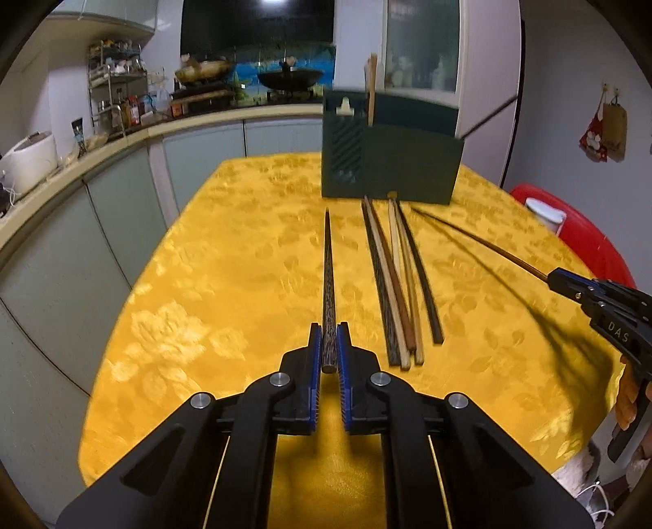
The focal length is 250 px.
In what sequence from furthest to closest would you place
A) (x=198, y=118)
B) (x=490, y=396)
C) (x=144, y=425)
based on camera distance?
(x=198, y=118) > (x=490, y=396) > (x=144, y=425)

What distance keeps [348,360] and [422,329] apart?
4.72 inches

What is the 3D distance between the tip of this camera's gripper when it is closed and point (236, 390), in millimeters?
71

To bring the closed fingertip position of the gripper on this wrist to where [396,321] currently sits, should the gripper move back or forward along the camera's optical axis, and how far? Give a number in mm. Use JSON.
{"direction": "forward", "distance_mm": 51}

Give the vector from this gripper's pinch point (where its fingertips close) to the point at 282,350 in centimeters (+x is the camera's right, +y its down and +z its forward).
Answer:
(-3.0, 2.1, 3.6)

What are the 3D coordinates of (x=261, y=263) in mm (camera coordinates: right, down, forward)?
(-63, -6, 240)

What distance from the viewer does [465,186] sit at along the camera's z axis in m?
0.455

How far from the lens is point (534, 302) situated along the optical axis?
20.1 cm

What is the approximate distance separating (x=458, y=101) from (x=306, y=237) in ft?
2.729

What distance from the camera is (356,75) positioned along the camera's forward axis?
1.186 meters

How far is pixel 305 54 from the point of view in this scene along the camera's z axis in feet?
3.467

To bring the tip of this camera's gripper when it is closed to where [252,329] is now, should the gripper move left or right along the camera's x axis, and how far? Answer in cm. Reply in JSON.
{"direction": "left", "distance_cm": 5.5}

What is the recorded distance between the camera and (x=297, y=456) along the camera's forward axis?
4.34 inches

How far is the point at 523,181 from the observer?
1.612 meters

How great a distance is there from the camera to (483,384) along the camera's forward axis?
0.140 metres

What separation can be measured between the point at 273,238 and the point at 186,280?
10.6cm

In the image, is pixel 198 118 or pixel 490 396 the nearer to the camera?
pixel 490 396

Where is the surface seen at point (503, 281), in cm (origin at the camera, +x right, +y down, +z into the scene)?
(19.6, 1.3, 22.7)

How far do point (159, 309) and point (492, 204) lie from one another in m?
0.541

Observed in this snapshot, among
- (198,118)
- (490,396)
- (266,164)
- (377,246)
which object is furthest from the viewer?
(198,118)

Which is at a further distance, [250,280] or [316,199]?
[316,199]

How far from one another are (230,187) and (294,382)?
401mm

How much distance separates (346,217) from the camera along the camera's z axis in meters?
0.317

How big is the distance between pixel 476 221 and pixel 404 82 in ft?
3.698

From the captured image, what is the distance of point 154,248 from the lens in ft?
3.017

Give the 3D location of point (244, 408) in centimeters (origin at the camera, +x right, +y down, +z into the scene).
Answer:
(-2.2, 3.8, 5.9)

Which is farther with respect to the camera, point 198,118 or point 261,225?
point 198,118
